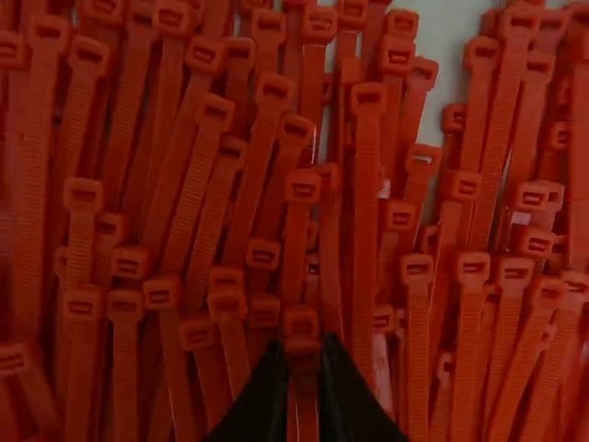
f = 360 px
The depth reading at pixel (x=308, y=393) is 10.0 centimetres.
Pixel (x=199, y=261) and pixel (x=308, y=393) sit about 4.8 centimetres from each other.
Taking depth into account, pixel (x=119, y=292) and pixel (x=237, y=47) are 7.2 centimetres apart.
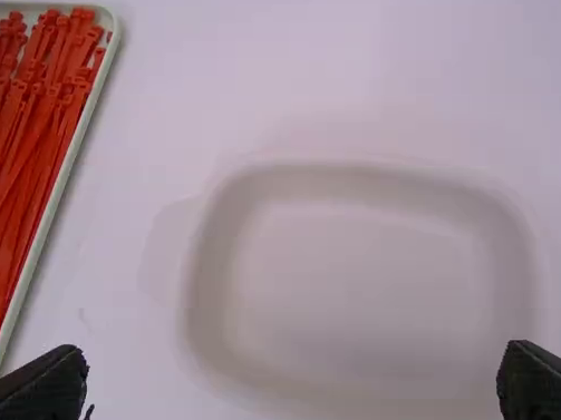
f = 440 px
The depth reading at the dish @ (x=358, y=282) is 26.3 centimetres.
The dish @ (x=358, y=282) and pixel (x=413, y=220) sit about 5.2 centimetres from each other.
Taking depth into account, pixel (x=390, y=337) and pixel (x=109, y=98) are 27.3 centimetres apart.
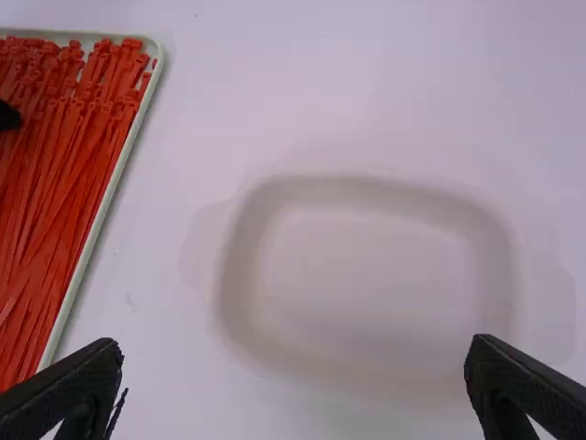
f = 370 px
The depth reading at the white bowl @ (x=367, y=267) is 26.2 centimetres.
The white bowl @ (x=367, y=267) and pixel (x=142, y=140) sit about 22.9 centimetres from each other.
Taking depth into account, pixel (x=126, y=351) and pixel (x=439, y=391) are 22.0 centimetres apart.
